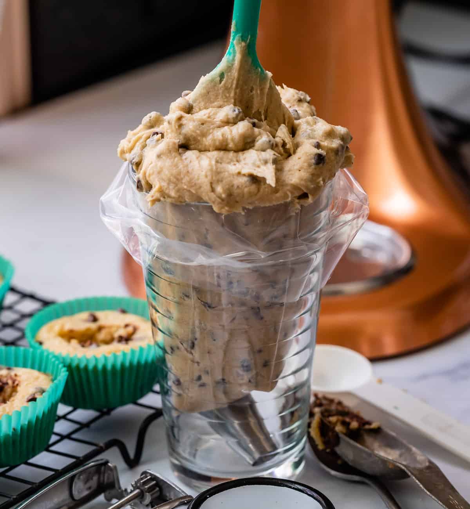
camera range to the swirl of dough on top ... 0.481 metres
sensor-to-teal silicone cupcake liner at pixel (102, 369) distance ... 0.570 metres
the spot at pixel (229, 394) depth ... 0.520 metres
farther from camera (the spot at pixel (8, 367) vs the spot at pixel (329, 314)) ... The spot at pixel (329, 314)
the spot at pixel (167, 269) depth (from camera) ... 0.504 metres
